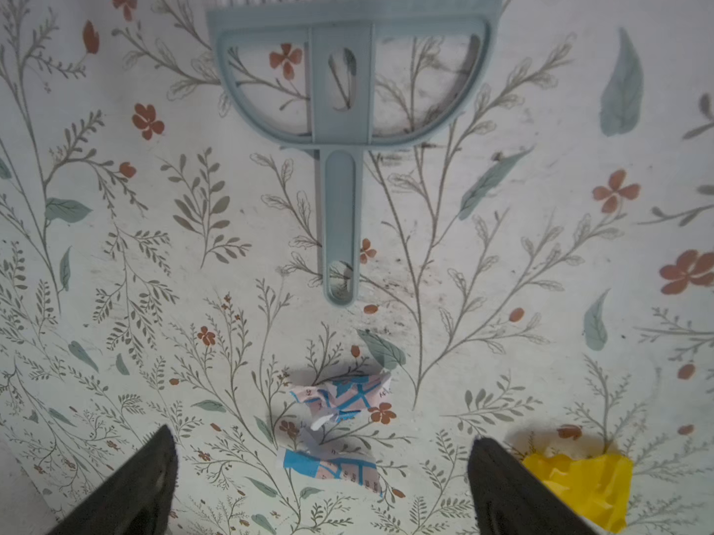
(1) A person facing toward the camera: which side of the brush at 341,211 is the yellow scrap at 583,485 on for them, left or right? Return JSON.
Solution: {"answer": "left"}
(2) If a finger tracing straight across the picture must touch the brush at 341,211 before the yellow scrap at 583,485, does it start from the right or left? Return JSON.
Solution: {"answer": "left"}
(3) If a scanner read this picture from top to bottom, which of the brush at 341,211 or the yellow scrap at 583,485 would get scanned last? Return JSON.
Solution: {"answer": "the yellow scrap"}
